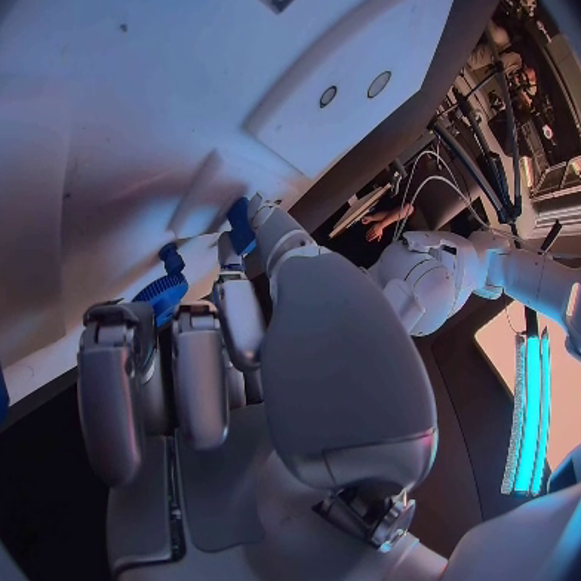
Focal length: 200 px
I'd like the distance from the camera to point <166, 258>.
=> From the viewpoint of this photo, point <166, 258> is 11.7cm away.
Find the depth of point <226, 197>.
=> The camera is separated from point <226, 197> by 11.3cm.
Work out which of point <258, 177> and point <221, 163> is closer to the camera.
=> Between point <258, 177> and point <221, 163>, the one more in the foreground is point <221, 163>.
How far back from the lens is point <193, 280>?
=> Seen from the camera, point <193, 280> lies at a depth of 21.0cm.
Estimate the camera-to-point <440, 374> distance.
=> Point <440, 374> is at a depth of 164.2cm.
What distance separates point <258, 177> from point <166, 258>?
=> The direct distance between point <258, 177> and point <166, 258> works out to 7.6cm.
